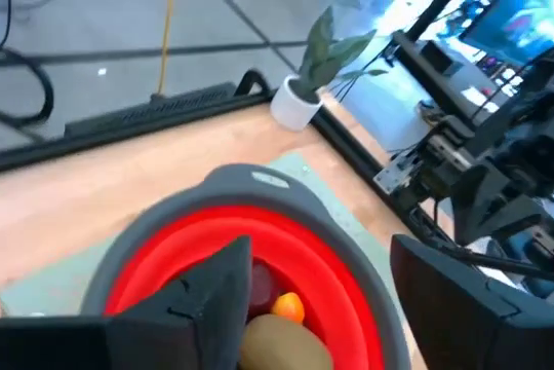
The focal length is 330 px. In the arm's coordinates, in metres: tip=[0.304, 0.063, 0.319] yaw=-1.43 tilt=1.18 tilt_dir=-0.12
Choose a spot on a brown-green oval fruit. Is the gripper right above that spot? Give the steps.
Brown-green oval fruit: at (280, 345)
Going straight down, the gripper lands: below the picture
Error right in the picture ≈ 0.057 m
Error up in the picture ≈ 0.011 m
Picture right, in the arm's axes = (cos(yaw), sin(yaw)) = (cos(-1.43), sin(-1.43)) = (0.140, -0.990)
Picture up, in the arm's axes = (-sin(yaw), cos(yaw)) = (0.990, 0.140)
Move = error right × picture right + error up × picture up = 0.057 × (0.140, -0.990) + 0.011 × (0.990, 0.140) = (0.019, -0.055) m
New position = tip + move = (0.304, 0.063) + (0.019, -0.055) = (0.323, 0.008) m
Distance to move = √(0.019² + (-0.055)²) = 0.058 m
Lined up (within 0.02 m)? 0.058 ≥ 0.02, so no
